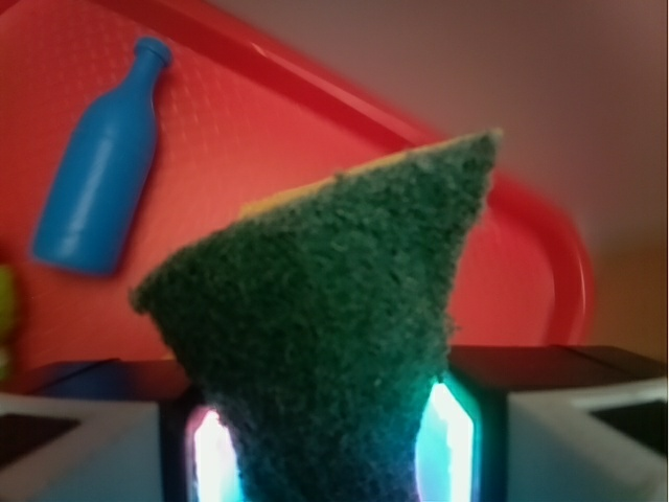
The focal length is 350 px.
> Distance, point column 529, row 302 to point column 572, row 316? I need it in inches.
1.2 in
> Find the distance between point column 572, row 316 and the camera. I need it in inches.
8.7 in
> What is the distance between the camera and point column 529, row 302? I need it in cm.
22.4 cm
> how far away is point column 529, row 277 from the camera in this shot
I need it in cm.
22.5 cm
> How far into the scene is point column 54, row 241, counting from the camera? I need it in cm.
13.4 cm
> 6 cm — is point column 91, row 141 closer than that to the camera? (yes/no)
No
